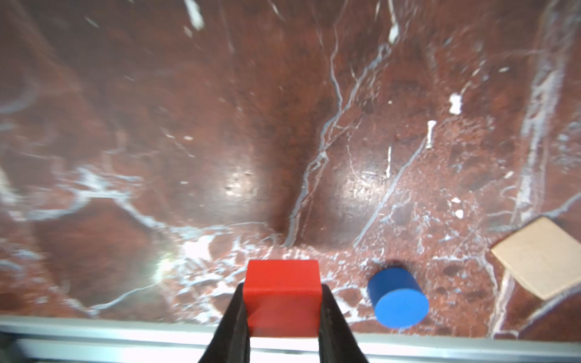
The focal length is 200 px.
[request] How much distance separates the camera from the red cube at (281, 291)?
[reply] About 0.078 m
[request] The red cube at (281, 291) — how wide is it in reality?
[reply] About 0.031 m
